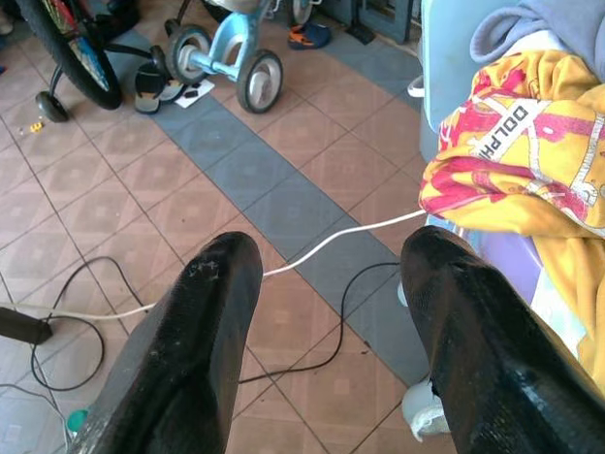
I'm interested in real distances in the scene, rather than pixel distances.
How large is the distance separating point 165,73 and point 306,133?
49.4cm

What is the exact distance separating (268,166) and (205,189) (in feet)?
0.61

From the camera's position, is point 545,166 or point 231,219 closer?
point 545,166

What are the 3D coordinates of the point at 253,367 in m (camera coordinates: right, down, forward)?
(-0.111, 0.314, 0.883)

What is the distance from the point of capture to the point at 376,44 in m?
1.24

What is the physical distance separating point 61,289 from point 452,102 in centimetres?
102.2

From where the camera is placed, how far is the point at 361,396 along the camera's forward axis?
832 mm

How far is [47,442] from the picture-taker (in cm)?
86.0

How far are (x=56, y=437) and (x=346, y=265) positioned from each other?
0.75m

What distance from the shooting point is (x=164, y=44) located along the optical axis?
1.35m

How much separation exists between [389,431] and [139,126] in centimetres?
107.9

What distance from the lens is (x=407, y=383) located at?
0.82 meters

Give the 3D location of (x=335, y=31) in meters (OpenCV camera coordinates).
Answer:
(0.108, -0.643, 1.287)

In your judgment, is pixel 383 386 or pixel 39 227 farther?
pixel 39 227

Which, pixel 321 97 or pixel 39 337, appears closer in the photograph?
pixel 39 337

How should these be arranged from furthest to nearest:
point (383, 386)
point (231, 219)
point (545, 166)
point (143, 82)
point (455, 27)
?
point (143, 82)
point (231, 219)
point (383, 386)
point (455, 27)
point (545, 166)

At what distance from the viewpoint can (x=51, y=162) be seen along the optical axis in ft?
3.90

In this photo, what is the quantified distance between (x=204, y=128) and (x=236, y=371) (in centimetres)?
118.0

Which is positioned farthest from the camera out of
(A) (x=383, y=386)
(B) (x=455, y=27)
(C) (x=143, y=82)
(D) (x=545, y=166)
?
(C) (x=143, y=82)

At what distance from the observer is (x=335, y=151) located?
1.09 m

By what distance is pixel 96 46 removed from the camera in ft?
3.79

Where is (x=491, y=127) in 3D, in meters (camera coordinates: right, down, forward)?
(0.115, -0.061, 0.240)

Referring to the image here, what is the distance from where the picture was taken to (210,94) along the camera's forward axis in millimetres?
1237
